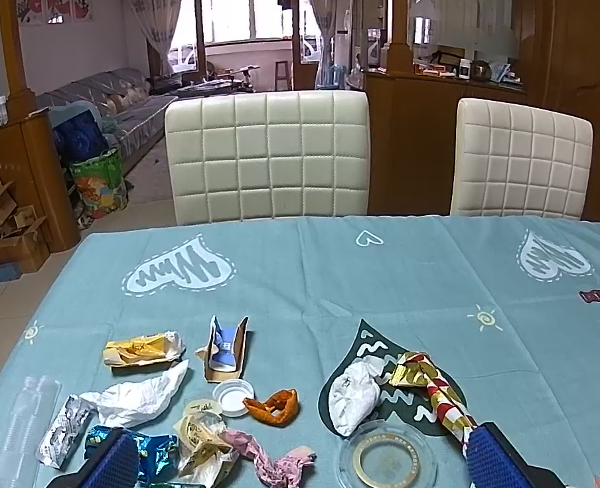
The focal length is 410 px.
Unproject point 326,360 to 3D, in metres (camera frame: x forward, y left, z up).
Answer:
(0.417, -0.029, -0.122)

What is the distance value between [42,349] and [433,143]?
2.01 metres

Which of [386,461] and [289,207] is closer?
[386,461]

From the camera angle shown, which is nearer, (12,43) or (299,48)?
(12,43)

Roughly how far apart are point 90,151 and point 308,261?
8.391 feet

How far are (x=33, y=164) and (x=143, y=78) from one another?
3.94m

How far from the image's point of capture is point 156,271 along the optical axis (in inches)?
22.69

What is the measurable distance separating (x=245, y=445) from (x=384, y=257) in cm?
36.7

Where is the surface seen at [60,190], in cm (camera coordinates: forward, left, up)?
(215.8, 143.8, 37.6)

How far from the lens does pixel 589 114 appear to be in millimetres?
1466

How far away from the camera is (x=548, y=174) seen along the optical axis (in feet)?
2.77

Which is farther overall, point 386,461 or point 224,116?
point 224,116

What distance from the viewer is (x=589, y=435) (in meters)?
0.31

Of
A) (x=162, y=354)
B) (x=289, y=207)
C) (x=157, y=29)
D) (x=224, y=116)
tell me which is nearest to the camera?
(x=162, y=354)

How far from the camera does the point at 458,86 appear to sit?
1.89m

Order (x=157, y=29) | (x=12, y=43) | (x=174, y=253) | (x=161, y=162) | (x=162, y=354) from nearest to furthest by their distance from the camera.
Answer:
(x=162, y=354) < (x=174, y=253) < (x=12, y=43) < (x=161, y=162) < (x=157, y=29)

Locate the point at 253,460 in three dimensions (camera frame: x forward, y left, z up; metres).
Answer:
(0.312, 0.040, -0.184)

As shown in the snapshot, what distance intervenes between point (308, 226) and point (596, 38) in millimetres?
1723

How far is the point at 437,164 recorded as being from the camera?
6.843 feet

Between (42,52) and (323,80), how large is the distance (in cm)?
380.8

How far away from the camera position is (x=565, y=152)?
32.50 inches

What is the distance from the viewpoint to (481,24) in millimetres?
2022

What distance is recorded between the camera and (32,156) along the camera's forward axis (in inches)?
75.79
